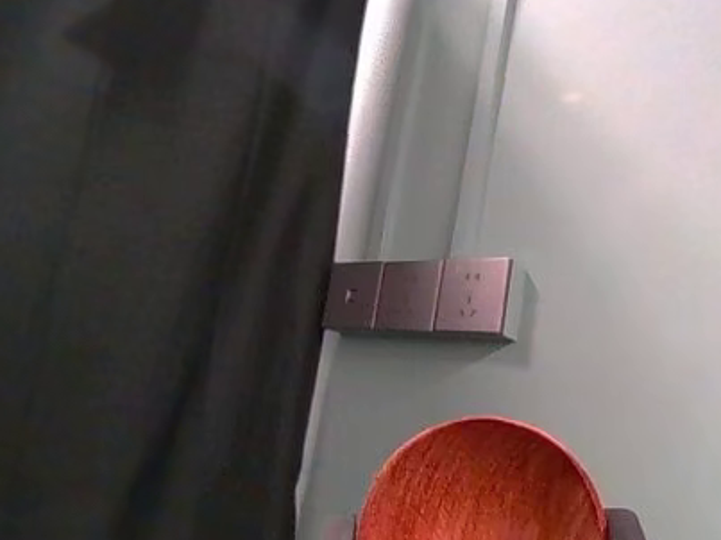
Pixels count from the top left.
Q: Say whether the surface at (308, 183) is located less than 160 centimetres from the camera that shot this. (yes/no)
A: Yes.
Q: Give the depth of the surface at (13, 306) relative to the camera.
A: Depth: 69.8 centimetres.
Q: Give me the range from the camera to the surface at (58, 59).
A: 74.7 centimetres, roughly.
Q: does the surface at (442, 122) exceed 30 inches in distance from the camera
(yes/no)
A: Yes.
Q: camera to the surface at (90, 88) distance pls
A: It's 76.5 centimetres away.
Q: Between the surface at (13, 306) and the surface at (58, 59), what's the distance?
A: Approximately 25.4 centimetres.
